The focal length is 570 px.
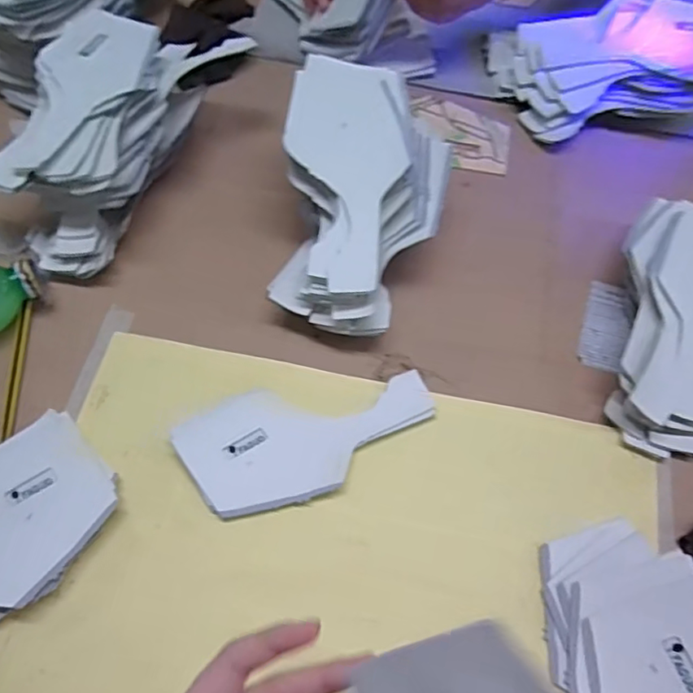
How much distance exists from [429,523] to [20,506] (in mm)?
288

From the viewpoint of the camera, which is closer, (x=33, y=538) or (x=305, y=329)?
(x=33, y=538)

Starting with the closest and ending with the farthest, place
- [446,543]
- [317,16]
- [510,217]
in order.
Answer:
[446,543], [510,217], [317,16]

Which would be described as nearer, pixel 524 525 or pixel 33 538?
pixel 33 538

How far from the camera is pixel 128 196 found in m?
0.489

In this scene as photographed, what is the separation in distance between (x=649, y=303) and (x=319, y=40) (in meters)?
0.439

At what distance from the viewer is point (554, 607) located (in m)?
0.374

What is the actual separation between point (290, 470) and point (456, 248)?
10.25 inches

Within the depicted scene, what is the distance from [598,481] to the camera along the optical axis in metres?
0.435

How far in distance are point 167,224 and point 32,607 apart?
0.340 m

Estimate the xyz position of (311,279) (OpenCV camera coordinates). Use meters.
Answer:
(-0.028, -0.046, 0.449)

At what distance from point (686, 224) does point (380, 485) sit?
13.22 inches

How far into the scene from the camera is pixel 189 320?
48.5 cm

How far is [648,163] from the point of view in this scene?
2.033 ft

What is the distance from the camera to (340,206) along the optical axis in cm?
46.5

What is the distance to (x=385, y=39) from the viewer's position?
2.139ft

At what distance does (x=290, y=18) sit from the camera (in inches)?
27.55

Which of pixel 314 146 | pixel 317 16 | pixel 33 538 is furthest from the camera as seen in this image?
pixel 317 16

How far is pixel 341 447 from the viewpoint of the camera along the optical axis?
1.398ft

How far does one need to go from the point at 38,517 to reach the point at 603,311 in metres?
0.475

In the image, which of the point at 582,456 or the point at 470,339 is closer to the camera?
the point at 582,456

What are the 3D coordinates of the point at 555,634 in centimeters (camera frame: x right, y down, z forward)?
(13.8, 19.3, 36.6)

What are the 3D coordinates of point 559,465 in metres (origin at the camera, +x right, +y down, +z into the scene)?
(0.159, 0.094, 0.439)
